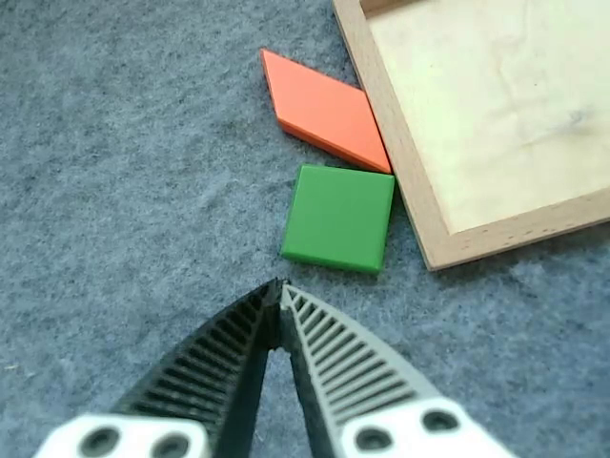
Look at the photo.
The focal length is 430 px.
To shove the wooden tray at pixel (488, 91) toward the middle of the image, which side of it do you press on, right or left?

Right

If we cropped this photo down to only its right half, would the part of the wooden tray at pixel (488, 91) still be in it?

Yes

